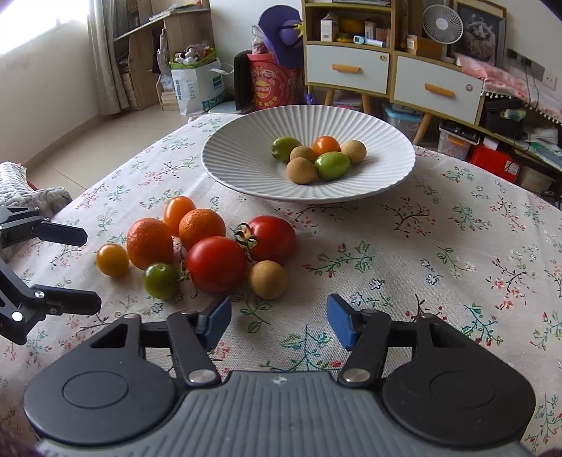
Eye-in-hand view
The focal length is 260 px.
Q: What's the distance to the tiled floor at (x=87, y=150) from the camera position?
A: 1276 mm
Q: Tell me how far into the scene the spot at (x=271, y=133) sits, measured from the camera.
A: 294 mm
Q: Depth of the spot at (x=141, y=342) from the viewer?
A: 70 mm
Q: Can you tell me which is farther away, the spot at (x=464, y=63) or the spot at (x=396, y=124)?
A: The spot at (x=396, y=124)
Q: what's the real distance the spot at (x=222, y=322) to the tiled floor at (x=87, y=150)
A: 1775 mm
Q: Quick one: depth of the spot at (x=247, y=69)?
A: 1132 mm
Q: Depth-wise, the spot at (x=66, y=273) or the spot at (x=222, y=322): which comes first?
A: The spot at (x=222, y=322)
